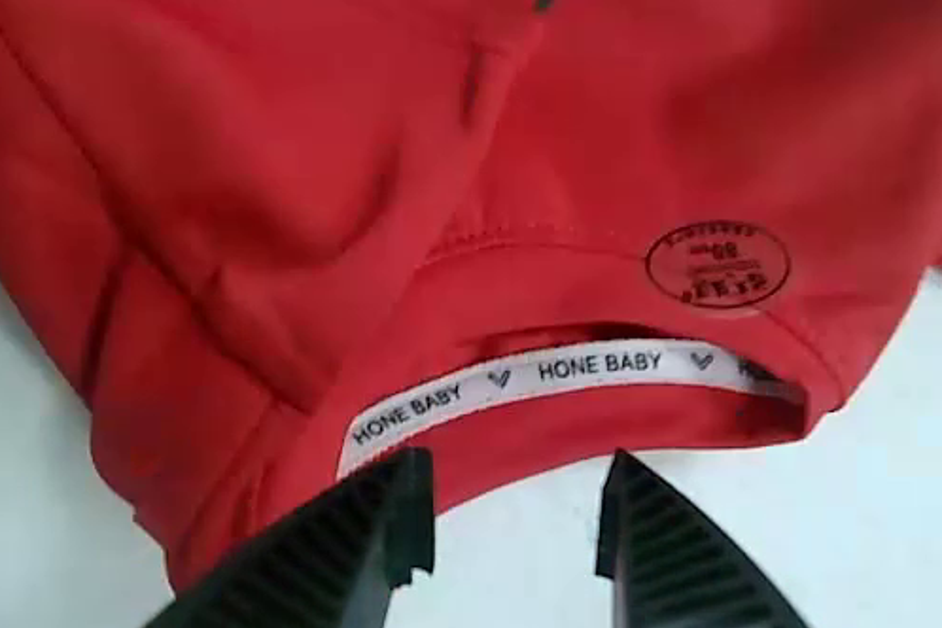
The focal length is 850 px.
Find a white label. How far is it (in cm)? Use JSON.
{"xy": [583, 366], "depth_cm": 18.8}
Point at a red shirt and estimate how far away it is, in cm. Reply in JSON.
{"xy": [789, 72], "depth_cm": 20.1}
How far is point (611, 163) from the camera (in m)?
0.195
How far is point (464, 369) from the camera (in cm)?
18.3
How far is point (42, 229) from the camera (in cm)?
16.3
